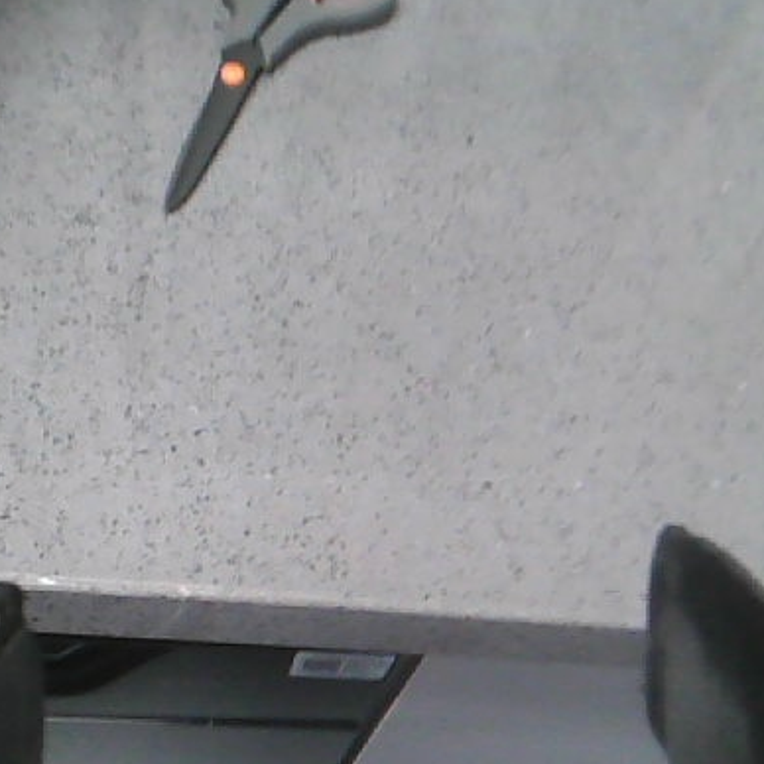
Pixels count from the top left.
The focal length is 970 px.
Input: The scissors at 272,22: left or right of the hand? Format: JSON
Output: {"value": "left"}
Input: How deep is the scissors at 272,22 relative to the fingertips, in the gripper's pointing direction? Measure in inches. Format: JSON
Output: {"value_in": 14.2}
